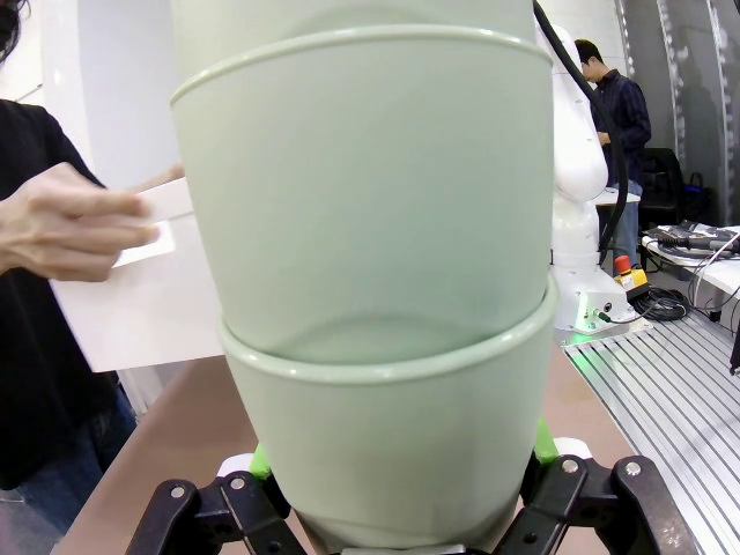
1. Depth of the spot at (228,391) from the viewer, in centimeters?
About 57.6 cm.
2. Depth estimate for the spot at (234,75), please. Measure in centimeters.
I'd estimate 5.3 cm.
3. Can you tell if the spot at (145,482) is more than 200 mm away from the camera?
Yes.
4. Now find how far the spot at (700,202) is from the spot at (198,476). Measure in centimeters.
My estimate is 347.2 cm.
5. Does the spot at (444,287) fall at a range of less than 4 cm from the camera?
No.
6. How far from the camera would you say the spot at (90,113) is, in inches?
Around 61.9 in.
